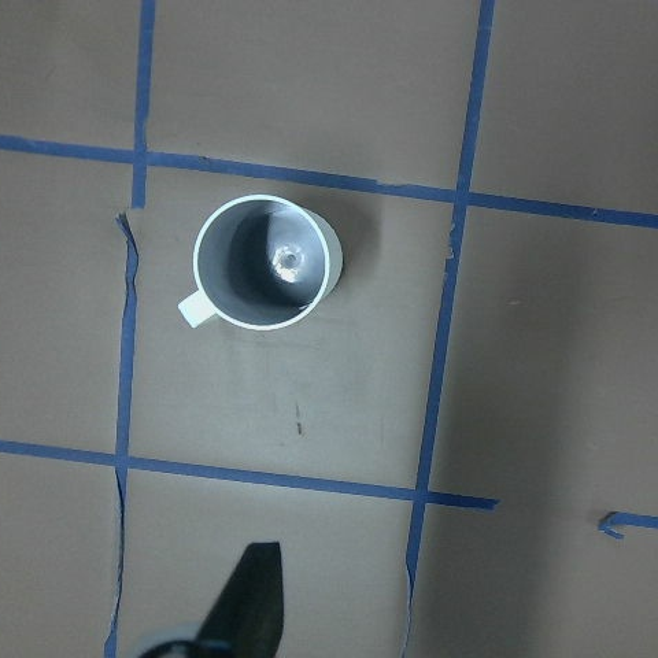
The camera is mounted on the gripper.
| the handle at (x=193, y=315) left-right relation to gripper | Left. |
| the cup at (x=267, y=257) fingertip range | 36.5 centimetres. |
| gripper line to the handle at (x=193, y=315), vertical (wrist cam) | Up by 3.5 centimetres. |
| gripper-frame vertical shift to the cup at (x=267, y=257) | Up by 7.9 centimetres. |
